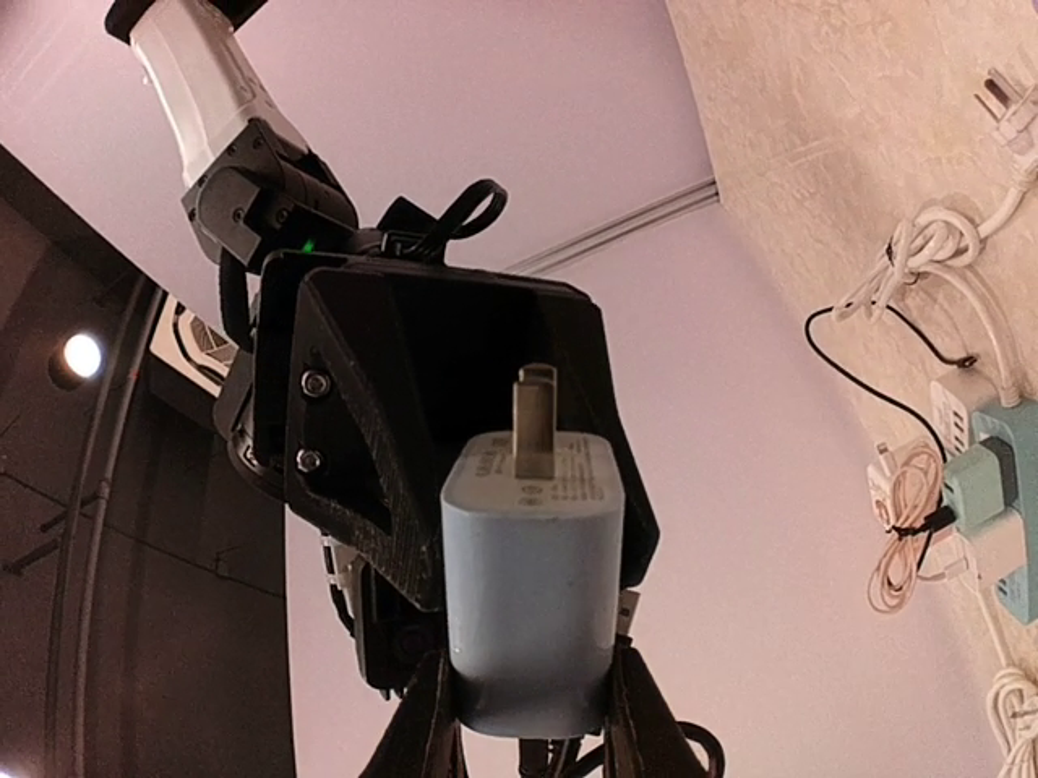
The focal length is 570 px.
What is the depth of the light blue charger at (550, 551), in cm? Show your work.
True size ≈ 2.5 cm
Opposite edges: (443, 551), (621, 551)
Size in pixels = 621 − 443 = 178 px
Depth = focal length × true size / size in pixels = 570 × 2.5 / 178 = 8.0 cm
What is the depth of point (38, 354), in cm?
207.5
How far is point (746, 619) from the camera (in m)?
0.595
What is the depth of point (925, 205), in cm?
30.2
